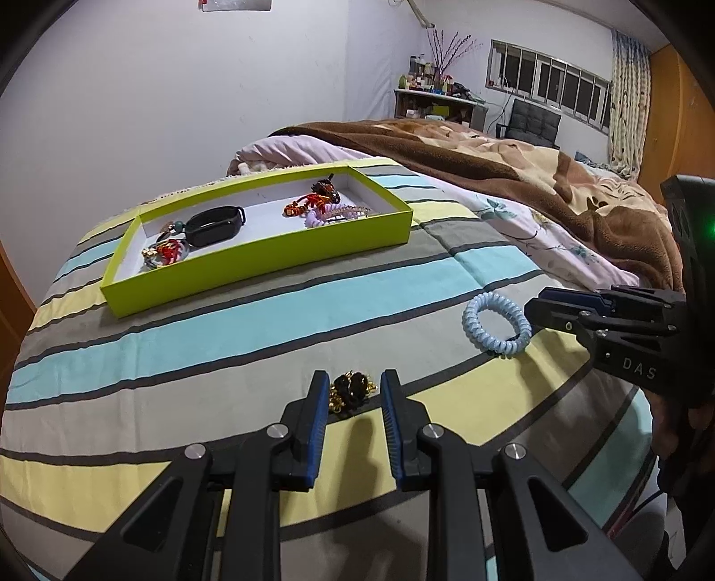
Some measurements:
How far away from the viewer does the point at (x=246, y=413) sit (cm)? No need to be exact. Answer: Maybe 13 centimeters.
How far away from the viewer does the point at (x=155, y=334) sit (cm)? No need to be exact. Answer: Maybe 16 centimeters.
How far away from the viewer does the point at (x=446, y=94) sit (cm)? No need to be exact. Answer: Maybe 177 centimeters.
